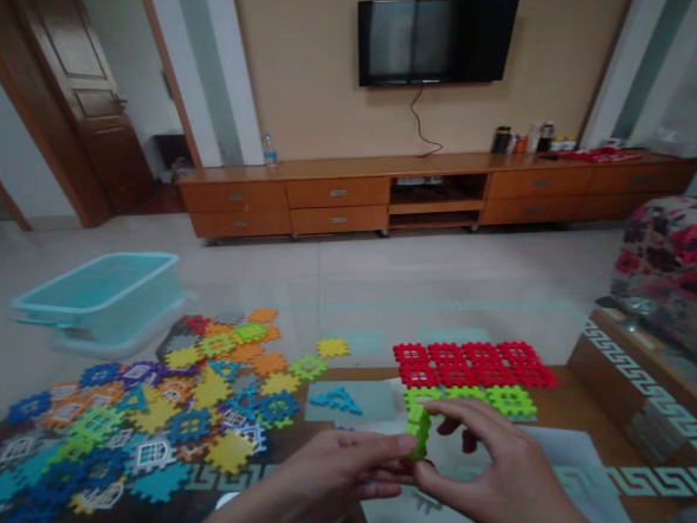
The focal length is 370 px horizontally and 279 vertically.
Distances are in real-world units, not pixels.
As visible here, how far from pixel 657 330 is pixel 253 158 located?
204.3cm

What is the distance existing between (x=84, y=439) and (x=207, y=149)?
6.671 feet

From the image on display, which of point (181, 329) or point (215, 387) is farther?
point (181, 329)

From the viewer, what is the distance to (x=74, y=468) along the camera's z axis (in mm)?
414

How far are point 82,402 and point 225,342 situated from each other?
0.733ft

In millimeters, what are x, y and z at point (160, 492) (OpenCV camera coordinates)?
(-212, 343, 397)

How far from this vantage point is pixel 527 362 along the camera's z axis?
0.57m

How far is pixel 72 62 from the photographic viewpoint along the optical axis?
2.13 meters

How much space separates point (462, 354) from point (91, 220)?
2.89 meters

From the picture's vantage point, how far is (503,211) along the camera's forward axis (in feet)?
6.41

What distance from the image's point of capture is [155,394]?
52.2 cm

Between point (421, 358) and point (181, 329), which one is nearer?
point (421, 358)

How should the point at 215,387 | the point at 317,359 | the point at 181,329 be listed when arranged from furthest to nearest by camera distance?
the point at 181,329 → the point at 317,359 → the point at 215,387

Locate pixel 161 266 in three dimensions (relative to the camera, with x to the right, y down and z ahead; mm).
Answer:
(-364, 13, 698)

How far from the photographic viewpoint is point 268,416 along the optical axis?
0.49 metres

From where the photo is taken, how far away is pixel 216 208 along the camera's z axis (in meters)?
1.94

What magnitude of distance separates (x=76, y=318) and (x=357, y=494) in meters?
0.53

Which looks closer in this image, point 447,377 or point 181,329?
point 447,377

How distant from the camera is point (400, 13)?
11.286ft

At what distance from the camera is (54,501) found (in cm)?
38.9

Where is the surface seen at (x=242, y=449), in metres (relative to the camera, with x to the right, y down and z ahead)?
(-0.130, 0.303, 0.438)

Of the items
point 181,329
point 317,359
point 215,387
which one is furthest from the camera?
point 181,329

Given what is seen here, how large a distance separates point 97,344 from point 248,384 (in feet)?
1.05
